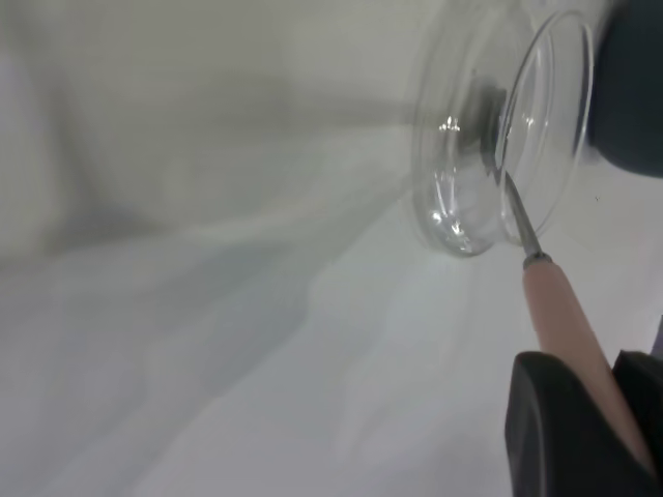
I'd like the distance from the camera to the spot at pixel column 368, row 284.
20.0 centimeters
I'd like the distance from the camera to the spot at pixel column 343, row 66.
16.3 centimeters
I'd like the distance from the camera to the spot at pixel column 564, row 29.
26.4 centimeters
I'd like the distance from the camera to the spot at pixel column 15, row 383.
11.2 centimeters
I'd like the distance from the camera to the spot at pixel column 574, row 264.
37.7 centimeters
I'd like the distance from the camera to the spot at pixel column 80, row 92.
10.8 centimeters
